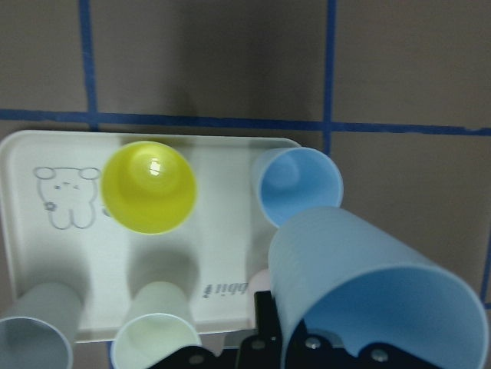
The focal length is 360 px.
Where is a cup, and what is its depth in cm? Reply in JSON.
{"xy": [157, 328], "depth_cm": 34.3}
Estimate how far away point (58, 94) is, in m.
0.316
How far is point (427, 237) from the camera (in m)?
0.420
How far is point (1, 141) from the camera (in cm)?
31.7
